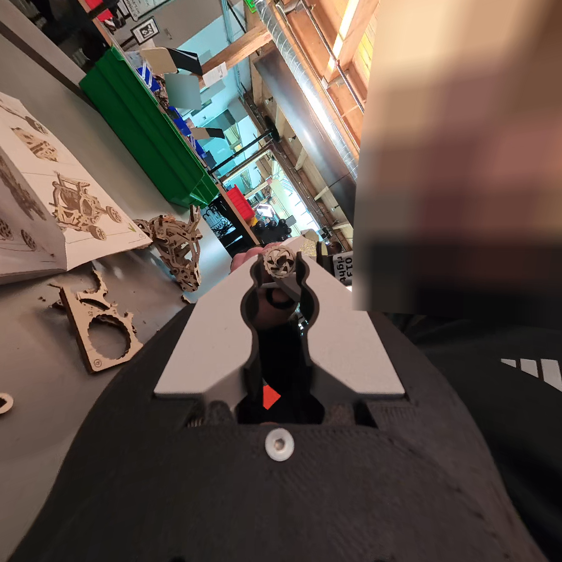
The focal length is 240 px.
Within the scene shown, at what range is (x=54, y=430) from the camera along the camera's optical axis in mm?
107

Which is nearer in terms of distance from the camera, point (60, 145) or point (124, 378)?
point (124, 378)

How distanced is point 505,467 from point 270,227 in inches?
77.52

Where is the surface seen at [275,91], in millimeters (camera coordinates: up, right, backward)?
(3267, -98, -4064)

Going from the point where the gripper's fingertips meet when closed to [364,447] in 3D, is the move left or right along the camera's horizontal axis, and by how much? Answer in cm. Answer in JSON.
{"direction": "right", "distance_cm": 1.7}

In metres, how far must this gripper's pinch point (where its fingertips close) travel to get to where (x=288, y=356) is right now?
0.226

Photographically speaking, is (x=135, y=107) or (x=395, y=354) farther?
(x=135, y=107)

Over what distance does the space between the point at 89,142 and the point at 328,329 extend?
44.1cm

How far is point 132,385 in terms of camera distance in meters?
0.064

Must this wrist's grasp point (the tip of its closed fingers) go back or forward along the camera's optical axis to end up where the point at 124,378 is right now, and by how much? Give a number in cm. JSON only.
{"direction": "back", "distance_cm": 8.5}

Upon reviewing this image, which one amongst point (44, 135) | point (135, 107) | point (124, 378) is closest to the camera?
point (124, 378)

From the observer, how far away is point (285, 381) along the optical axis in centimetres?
33.9

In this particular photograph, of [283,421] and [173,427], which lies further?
[283,421]

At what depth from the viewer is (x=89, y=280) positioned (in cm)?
18.0

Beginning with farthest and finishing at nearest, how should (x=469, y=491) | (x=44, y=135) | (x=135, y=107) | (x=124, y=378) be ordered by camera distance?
(x=135, y=107) > (x=44, y=135) > (x=124, y=378) > (x=469, y=491)

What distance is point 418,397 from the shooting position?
0.062m

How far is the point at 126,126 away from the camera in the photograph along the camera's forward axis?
479 mm

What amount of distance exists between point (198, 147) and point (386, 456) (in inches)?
170.70

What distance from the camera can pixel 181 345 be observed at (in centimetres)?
7.6

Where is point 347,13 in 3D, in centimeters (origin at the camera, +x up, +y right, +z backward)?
(303.0, 75.0, -266.6)

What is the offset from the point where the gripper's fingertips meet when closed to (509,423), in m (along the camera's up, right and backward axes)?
(-0.118, 0.166, -0.019)

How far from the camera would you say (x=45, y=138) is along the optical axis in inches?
8.07

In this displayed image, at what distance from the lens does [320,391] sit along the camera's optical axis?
7.1 cm

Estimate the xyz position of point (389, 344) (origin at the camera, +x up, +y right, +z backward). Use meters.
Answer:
(-0.021, 0.035, -0.076)

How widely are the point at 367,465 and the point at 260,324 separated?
268 millimetres

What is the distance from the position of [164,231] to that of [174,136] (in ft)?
1.053

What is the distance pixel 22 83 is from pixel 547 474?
0.592 metres
